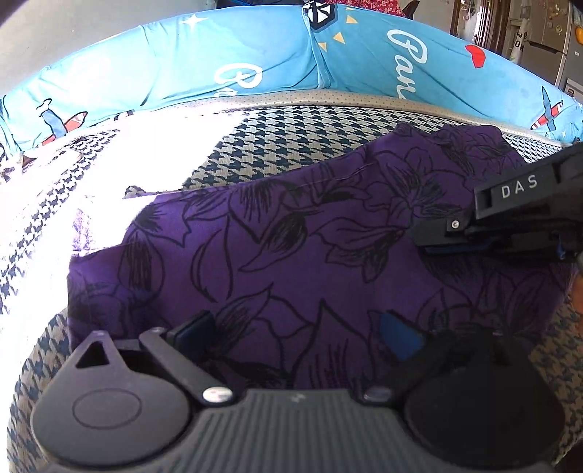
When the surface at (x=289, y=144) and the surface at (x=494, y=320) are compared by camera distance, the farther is the surface at (x=289, y=144).
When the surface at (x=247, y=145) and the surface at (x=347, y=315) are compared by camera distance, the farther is the surface at (x=247, y=145).
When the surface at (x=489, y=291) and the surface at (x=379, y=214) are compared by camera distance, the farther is the surface at (x=379, y=214).
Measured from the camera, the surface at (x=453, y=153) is 22.9 cm away.
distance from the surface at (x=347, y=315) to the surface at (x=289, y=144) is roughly 20.9 cm
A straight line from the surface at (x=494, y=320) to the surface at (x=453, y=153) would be 17.1 cm long.
